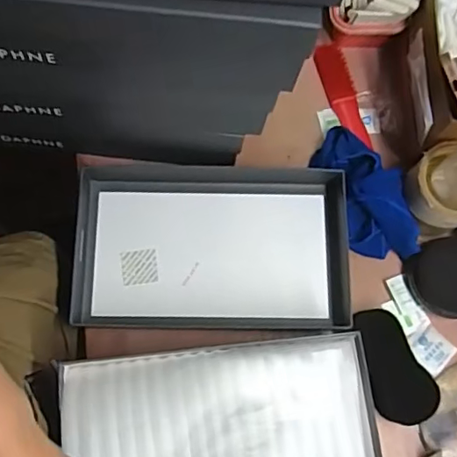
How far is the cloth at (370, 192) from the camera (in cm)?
63.7
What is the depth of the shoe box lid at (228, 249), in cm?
63.2
